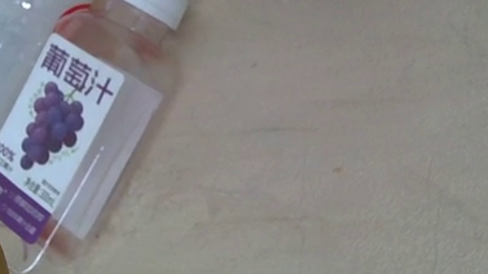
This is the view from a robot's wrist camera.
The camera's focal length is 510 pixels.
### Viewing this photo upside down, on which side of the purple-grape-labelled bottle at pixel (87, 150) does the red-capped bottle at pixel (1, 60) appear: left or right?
right

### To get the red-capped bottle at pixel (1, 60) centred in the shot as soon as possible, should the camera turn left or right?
left

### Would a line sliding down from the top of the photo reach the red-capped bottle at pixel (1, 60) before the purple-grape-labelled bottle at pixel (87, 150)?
yes

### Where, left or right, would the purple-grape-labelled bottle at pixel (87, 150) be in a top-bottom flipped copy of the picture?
left

